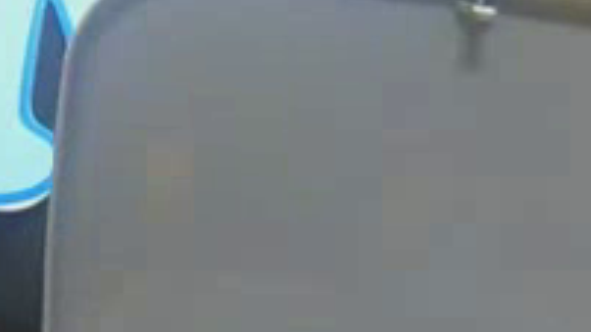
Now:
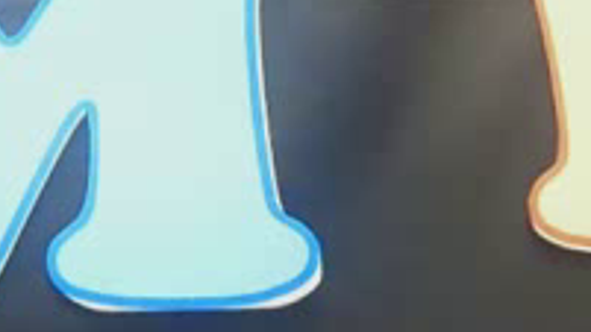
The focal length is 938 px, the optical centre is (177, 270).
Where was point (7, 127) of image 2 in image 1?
hidden
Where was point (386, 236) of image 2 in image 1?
hidden
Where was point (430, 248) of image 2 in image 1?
out of view
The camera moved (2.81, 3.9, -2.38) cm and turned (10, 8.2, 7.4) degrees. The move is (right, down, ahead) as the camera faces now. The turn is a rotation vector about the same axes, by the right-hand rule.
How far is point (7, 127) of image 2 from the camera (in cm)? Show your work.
In image 1: hidden, so can't triangulate
Depth by eye ≈ 51.2 cm
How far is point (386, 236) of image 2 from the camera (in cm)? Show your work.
In image 1: hidden, so can't triangulate
Depth by eye ≈ 50.4 cm
